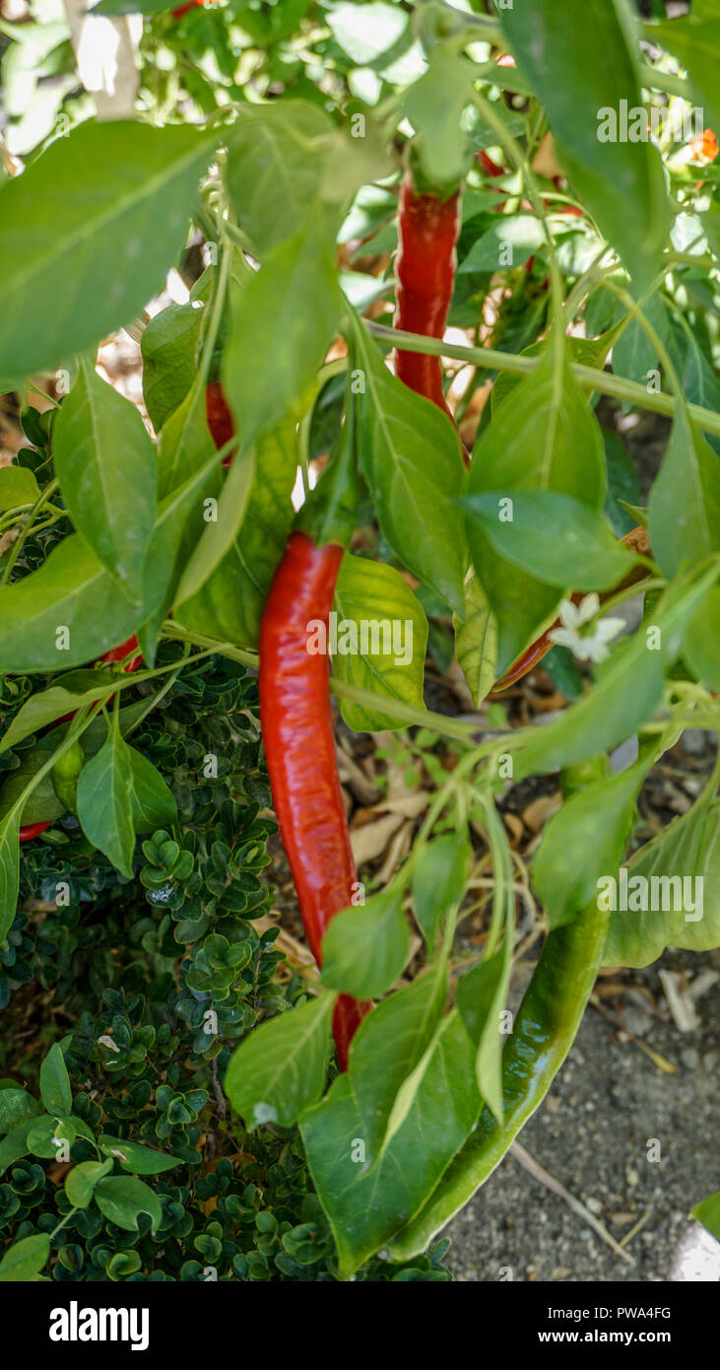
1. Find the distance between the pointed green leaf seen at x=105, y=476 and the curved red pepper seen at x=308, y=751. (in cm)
9.6
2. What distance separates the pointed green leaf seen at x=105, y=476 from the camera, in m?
0.399
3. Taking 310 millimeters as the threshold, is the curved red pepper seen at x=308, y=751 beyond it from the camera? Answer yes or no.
Yes.
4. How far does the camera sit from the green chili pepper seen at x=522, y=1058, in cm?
47.9
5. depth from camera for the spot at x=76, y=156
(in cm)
35.3
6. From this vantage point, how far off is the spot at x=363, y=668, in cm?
49.6
